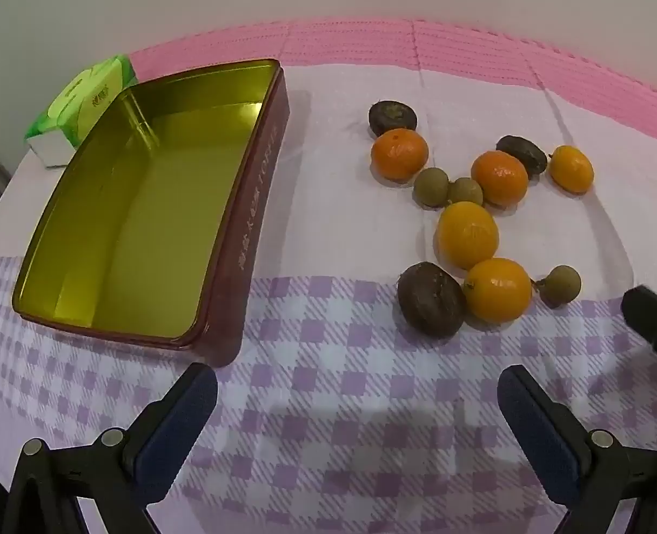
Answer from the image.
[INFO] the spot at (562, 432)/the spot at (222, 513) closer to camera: The spot at (562, 432)
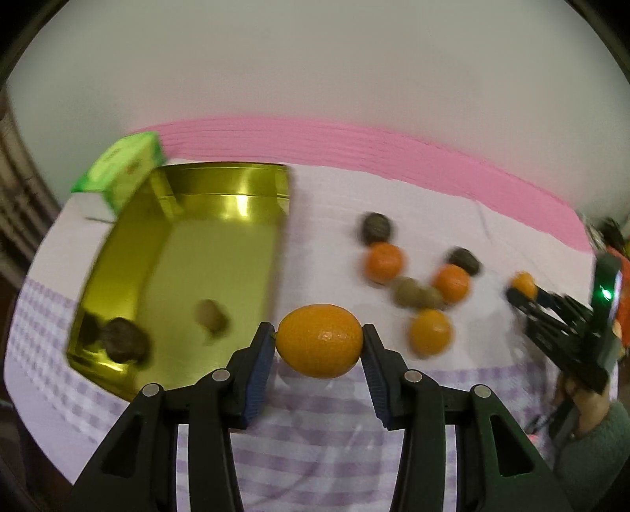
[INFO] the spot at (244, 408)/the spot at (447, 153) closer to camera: The spot at (244, 408)
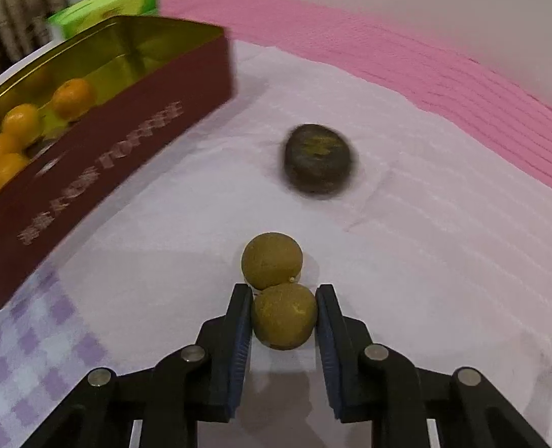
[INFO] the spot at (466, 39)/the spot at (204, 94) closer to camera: The spot at (204, 94)
